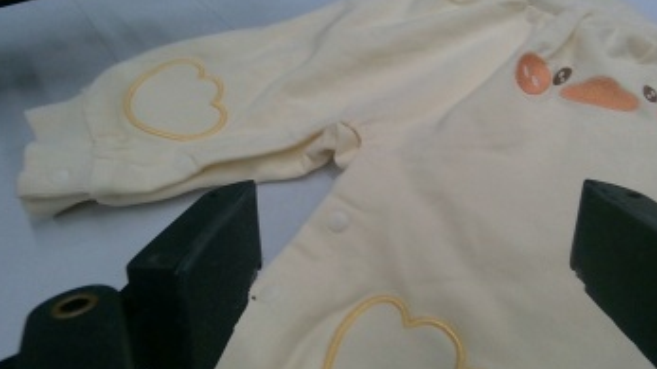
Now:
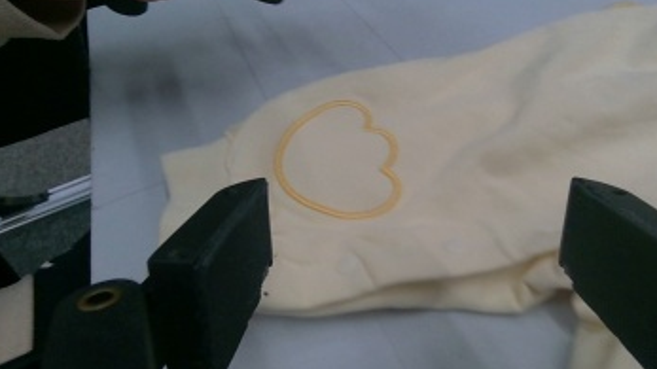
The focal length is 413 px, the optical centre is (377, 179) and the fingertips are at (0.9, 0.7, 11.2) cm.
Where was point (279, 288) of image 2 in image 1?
[125, 180]
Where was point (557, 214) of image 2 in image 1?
[336, 113]
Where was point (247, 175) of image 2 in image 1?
[102, 118]
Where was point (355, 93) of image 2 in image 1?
[190, 53]
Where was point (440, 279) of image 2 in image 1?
[246, 158]
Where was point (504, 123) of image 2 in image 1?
[302, 63]
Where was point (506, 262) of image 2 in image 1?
[293, 142]
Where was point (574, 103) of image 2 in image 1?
[352, 43]
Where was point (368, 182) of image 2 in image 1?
[201, 113]
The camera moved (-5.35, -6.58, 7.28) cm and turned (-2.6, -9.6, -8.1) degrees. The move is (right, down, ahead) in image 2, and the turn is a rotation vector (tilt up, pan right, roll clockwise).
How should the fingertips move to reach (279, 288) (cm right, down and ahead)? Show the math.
Match in image 1: (125, 180)
Lens distortion: small
Corrected for the turn = (125, 180) rotated by (2.6, 9.6, 8.1) degrees = (215, 134)
Disparity in y = 134 − 288 = -154 px
Pixels from centre = 134 − 179 = -45 px
Depth = (focal length × move down − pixels from centre × move ahead) ÷ disparity = (413 × (-6.58) − (-45) × 7.28) ÷ (-154) = (-2717.54 − (-327.6)) ÷ (-154) = -2389.94 ÷ (-154) = 15.5 cm
Right of the camera = (x − centre x) × depth ÷ focal length = (279 − 377) × 15.5 ÷ 413 = -3.7 cm
Down from the camera = (y − centre y) × depth ÷ focal length = (288 − 179) × 15.5 ÷ 413 = 4.1 cm
Offset = (right, down, depth) − fingertips = (-3.7, 4.1, 15.5) − (0.9, 0.7, 11.2) = (-4.6, 3.4, 4.3) cm
Would the fingertips close on that exact spot? no
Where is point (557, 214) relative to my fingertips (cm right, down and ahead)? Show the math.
Match in image 1: (336, 113)
Lens distortion: small
Corrected for the turn = (336, 113) rotated by (2.6, 9.6, 8.1) degrees = (416, 93)
Disparity in x = 416 − 557 = -141 px
Pixels from centre = 416 − 377 = 39 px
Depth = (focal length × move right − pixels from centre × move ahead) ÷ disparity = (413 × (-5.35) − 39 × 7.28) ÷ (-141) = (-2209.55 − 283.92) ÷ (-141) = -2493.47 ÷ (-141) = 17.7 cm
Right of the camera = (x − centre x) × depth ÷ focal length = (557 − 377) × 17.7 ÷ 413 = 7.7 cm
Down from the camera = (y − centre y) × depth ÷ focal length = (214 − 179) × 17.7 ÷ 413 = 1.5 cm
Offset = (right, down, depth) − fingertips = (7.7, 1.5, 17.7) − (0.9, 0.7, 11.2) = (6.8, 0.8, 6.5) cm
Would the fingertips close on that exact spot? no
